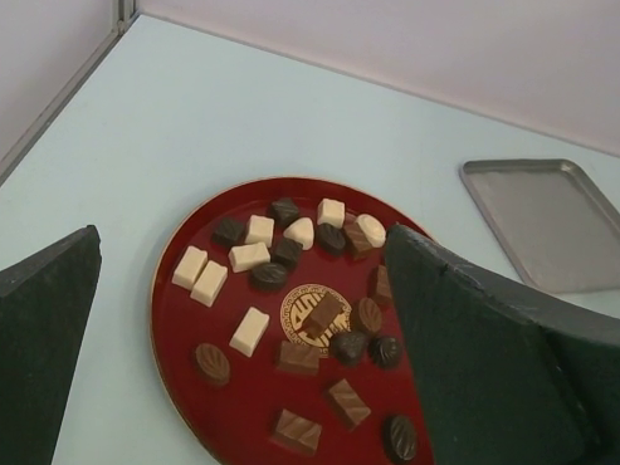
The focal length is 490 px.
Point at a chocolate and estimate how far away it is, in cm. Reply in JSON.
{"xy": [347, 404], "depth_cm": 38.1}
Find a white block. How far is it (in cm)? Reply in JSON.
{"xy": [247, 337], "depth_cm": 40.5}
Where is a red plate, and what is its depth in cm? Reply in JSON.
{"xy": [233, 419], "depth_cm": 37.4}
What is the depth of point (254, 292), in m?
0.450
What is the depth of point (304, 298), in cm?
45.3
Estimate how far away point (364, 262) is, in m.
0.492
